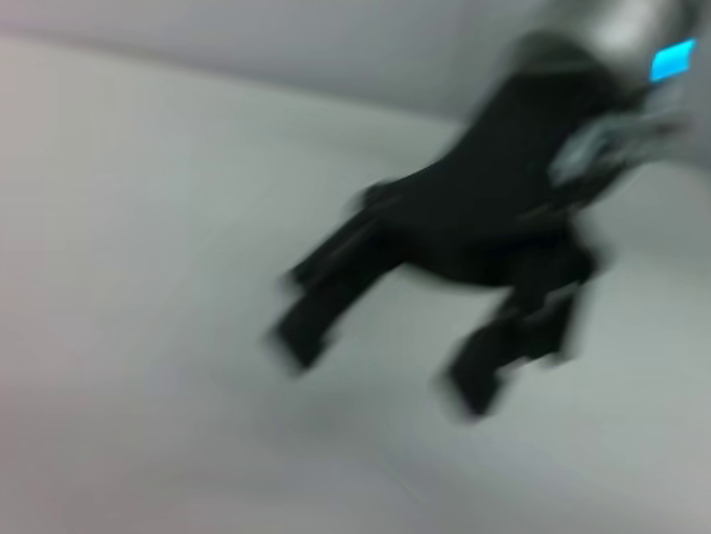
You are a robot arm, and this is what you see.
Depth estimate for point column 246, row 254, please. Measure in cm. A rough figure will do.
49 cm
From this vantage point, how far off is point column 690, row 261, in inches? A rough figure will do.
22 in
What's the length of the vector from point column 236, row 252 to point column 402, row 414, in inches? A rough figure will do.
6 in
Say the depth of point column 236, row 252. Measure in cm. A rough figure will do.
49 cm
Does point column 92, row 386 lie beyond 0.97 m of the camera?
no
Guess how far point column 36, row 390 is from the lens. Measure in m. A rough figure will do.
0.38 m
